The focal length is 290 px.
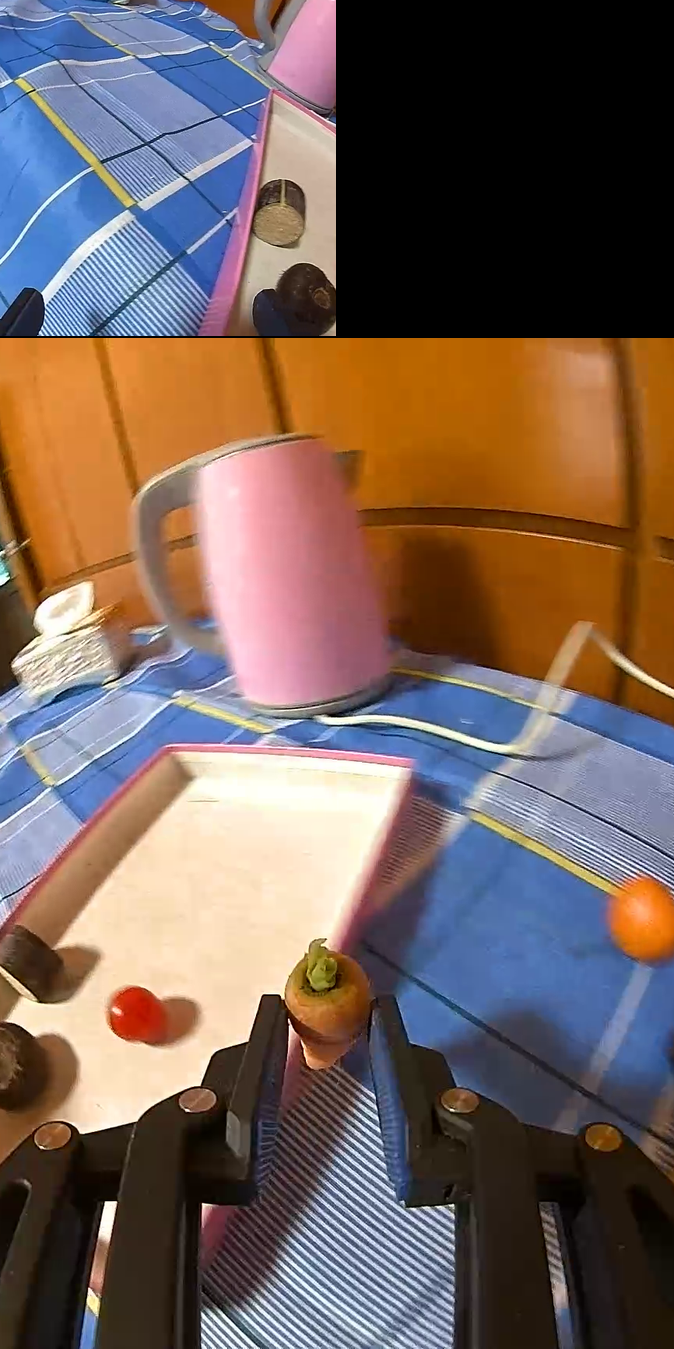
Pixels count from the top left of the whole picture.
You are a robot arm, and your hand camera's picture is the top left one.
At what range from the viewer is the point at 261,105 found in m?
0.347

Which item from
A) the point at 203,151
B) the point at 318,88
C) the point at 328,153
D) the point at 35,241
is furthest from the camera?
the point at 318,88

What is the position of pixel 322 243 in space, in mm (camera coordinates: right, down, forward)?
(125, 56, 203)

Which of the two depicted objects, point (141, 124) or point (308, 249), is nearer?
point (308, 249)

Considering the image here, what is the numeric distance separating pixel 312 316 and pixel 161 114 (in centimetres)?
19.7

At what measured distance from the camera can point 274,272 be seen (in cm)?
16.7

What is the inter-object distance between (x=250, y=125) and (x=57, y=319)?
25.4 centimetres

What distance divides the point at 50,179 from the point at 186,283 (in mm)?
105

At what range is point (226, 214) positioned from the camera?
18.8cm

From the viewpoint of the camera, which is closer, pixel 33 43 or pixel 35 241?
pixel 35 241

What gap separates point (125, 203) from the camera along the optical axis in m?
0.170

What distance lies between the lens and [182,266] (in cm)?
15.0

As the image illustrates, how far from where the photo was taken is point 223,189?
20.6cm

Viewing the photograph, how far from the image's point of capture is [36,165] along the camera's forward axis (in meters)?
0.178

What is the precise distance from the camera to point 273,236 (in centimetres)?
17.7

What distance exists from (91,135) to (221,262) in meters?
0.123

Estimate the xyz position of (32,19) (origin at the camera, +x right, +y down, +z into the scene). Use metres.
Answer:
(-0.192, -0.228, 0.354)
